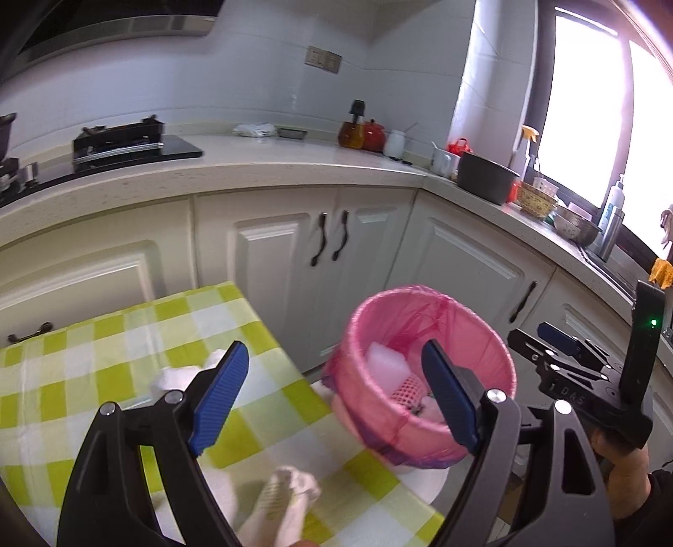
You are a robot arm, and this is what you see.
Prompt: Judging by depth only, is the point at (332, 300) nearer to the viewer than the point at (260, 198)?
Response: Nope

Prompt: So is the point at (289, 316) further from the camera than 1000 millimetres, would you say?
Response: Nope

Prompt: Along the viewing direction, how far away is the point at (488, 191)?
Response: ~565 millimetres

